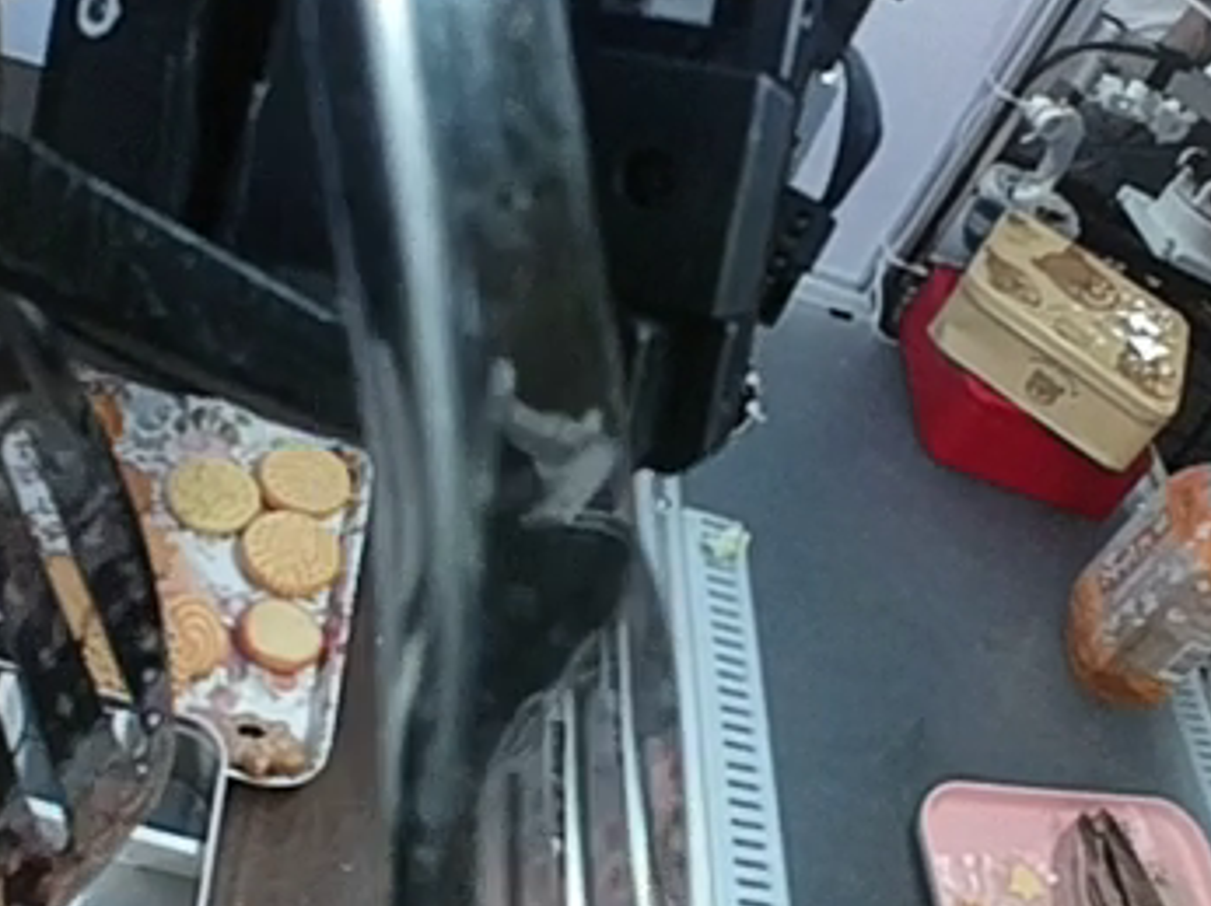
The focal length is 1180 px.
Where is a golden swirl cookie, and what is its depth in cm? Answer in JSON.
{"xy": [292, 550], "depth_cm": 53.9}
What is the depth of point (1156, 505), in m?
0.688
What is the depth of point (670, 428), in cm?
13.1
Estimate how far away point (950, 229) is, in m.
0.934
